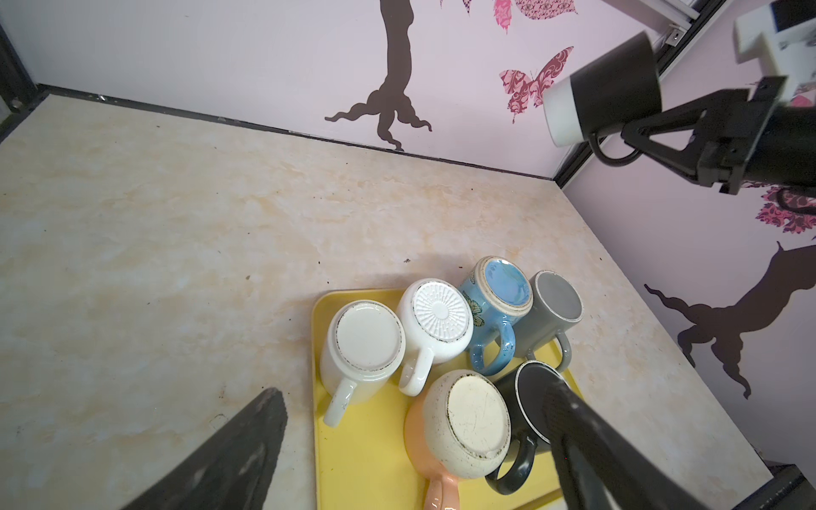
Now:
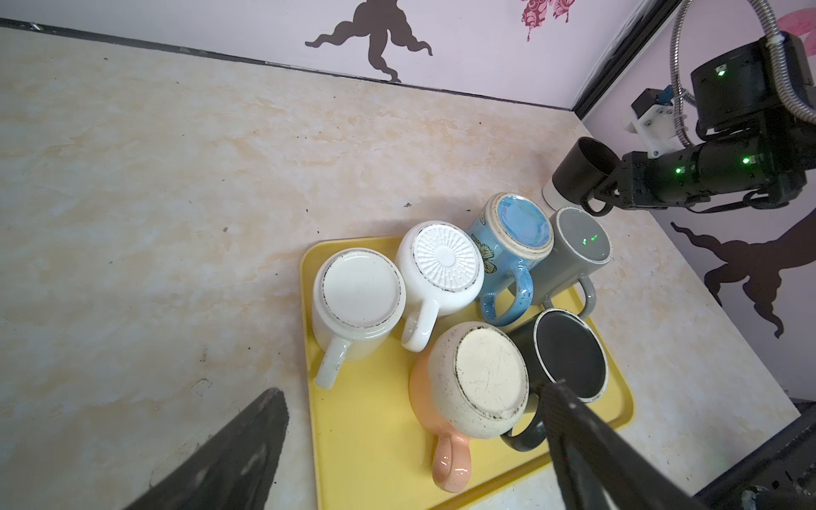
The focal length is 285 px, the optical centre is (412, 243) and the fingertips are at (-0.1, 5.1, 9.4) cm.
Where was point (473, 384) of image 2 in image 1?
[462, 426]
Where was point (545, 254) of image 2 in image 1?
[525, 312]
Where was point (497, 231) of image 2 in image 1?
[484, 290]
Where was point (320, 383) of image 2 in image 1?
[328, 421]
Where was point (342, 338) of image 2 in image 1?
[350, 380]
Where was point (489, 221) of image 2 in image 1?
[478, 281]
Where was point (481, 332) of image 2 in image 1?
[470, 379]
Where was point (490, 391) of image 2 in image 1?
[477, 433]
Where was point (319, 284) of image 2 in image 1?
[333, 330]
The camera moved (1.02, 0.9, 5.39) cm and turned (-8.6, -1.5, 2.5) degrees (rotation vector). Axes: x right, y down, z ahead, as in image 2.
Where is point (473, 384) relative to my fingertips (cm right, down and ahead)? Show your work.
In image 1: (462, 426)
Lens distortion: small, but non-square pixels can throw off triangulation
Depth ≈ 22.9 cm
Right of the camera ≈ 4.9 cm
Down from the camera ≈ 10.6 cm
Offset = (right, down, depth) - fingertips = (4.9, 10.6, 22.9) - (-0.1, 5.1, 9.4) = (5.0, 5.5, 13.5) cm
Between the fingers? no
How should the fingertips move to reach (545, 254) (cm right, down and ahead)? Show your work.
In image 1: (525, 312)
Lens distortion: small
With the camera's turn undone = (525, 312) rotated by (8.6, 1.5, -2.5) degrees = (533, 263)
Disparity in x = 533 - 545 = -12 px
Pixels from centre = 533 - 412 = 121 px
Depth = (focal length * move right - pixels from centre * move ahead) / disparity = (285 * 1.02 - 121 * 5.39) / (-12) = (290.7 - 652.19) / (-12) = -361.49 / (-12) = 30.1 cm
Right of the camera = (x - centre x) * depth / focal length = (545 - 412) * 30.1 / 285 = 14.0 cm
Down from the camera = (y - centre y) * depth / focal length = (254 - 243) * 30.1 / 285 = 1.2 cm
Offset = (right, down, depth) - fingertips = (14.0, 1.2, 30.1) - (-0.1, 5.1, 9.4) = (14.1, -3.9, 20.7) cm
Between the fingers? no
